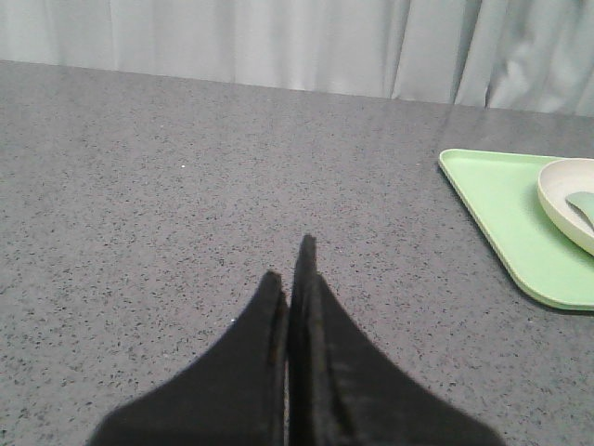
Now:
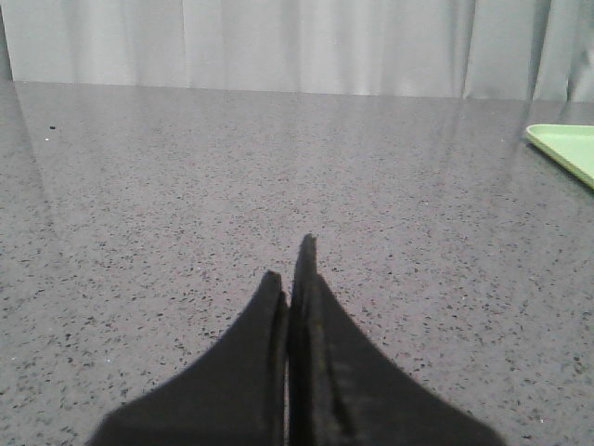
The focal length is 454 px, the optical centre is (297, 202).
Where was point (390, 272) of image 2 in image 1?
hidden
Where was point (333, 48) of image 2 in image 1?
[269, 42]
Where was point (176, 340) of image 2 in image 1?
hidden
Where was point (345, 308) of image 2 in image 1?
hidden
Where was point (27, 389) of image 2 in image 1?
out of view
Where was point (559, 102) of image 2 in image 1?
[477, 108]
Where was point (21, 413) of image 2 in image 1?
out of view
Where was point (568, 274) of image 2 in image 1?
[445, 338]
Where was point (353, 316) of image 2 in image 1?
hidden
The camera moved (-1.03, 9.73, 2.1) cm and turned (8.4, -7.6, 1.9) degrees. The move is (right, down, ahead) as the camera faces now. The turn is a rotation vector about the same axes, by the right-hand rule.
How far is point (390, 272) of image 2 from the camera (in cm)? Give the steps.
In image 1: hidden, so can't triangulate
Depth ≈ 27.4 cm
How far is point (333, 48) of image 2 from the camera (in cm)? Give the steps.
In image 1: (269, 42)
Lens distortion: small
Corrected for the turn = (269, 42) rotated by (-8.4, 7.6, -1.9) degrees = (325, 114)
Parallax in y = 114 − 48 = 66 px
Pixels from centre = 114 − 202 = -88 px
Depth = (focal length × move down − pixels from centre × move ahead) ÷ parallax = (454 × 9.73 − (-88) × 2.1) ÷ 66 = (4417.42 − (-184.8)) ÷ 66 = 4602.22 ÷ 66 = 69.7 cm
